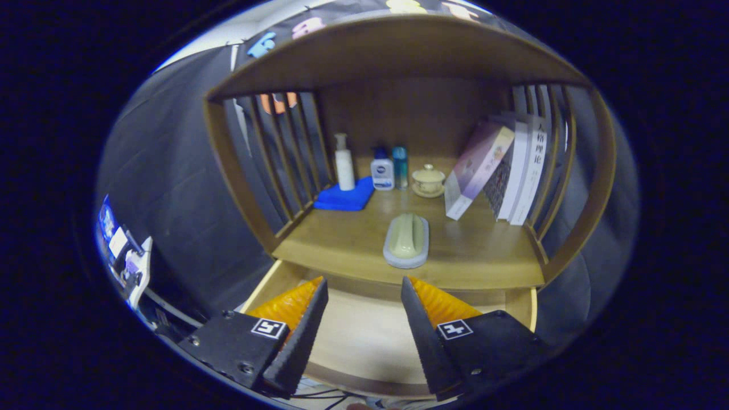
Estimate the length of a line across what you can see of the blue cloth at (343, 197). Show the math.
True size ≈ 16.7 cm
Edge pixels: (313, 205), (373, 191)
Size in pixels = sqrt((373 - 313)^2 + (205 - 191)^2) = 62 px
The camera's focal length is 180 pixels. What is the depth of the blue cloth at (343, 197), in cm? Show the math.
Distance = focal length * true size / size in pixels = 180 * 16.7 / 62 = 48.5 cm
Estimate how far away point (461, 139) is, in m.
0.398
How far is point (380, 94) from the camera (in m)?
0.383
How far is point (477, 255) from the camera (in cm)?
27.1
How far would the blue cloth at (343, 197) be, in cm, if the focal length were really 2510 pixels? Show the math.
Distance = focal length * true size / size in pixels = 2510 * 16.7 / 62 = 676.1 cm
